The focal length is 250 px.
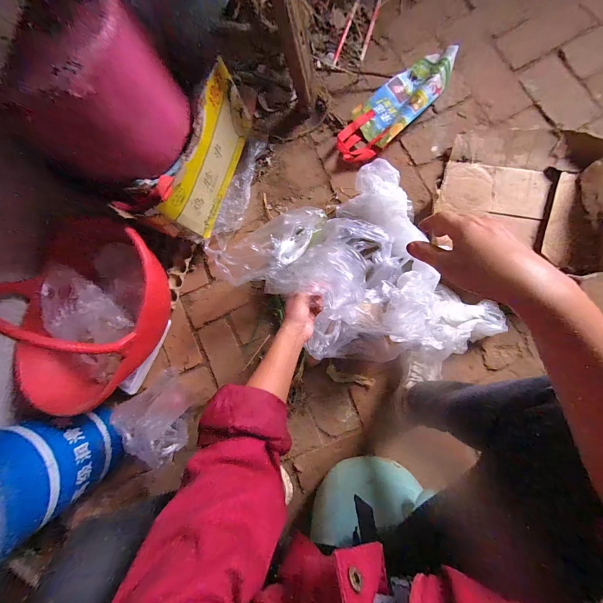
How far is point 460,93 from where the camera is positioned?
0.76 meters

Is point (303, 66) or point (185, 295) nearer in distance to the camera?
point (303, 66)

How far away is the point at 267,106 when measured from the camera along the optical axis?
32.42 inches

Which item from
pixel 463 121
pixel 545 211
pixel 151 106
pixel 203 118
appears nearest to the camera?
pixel 151 106

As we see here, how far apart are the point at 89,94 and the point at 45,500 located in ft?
2.96

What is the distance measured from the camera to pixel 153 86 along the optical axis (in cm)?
47.7

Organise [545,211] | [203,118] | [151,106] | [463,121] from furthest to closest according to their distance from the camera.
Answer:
1. [463,121]
2. [545,211]
3. [203,118]
4. [151,106]

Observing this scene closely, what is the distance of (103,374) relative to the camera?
0.73 m

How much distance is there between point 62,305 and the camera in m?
0.69

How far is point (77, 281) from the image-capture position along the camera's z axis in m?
0.70

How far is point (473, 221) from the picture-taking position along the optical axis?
248 millimetres

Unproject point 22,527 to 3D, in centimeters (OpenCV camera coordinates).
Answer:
(-64.0, 51.9, 58.5)

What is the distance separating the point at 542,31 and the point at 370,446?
1302mm

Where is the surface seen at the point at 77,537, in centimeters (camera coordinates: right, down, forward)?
(-60.4, 63.5, 68.7)

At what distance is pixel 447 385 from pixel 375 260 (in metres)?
0.35

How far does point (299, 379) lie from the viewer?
0.74 meters

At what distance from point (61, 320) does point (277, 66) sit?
957mm

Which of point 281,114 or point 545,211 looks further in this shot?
point 281,114

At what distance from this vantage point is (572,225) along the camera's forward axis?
0.69 metres

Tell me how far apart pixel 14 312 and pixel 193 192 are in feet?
1.83

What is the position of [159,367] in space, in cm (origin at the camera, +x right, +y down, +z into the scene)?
(-48.0, 22.5, 86.4)

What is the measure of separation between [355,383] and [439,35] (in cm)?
109.3

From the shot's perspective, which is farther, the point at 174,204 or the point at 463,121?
the point at 463,121
